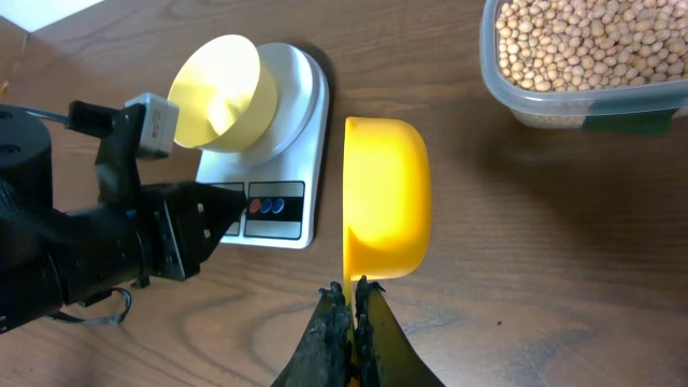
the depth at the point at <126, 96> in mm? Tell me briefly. Looks like 555 mm.
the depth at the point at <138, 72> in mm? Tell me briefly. Roughly 560 mm.
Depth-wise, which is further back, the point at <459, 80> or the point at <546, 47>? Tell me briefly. Looks like the point at <459, 80>.
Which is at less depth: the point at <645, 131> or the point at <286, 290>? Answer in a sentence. The point at <645, 131> is nearer.
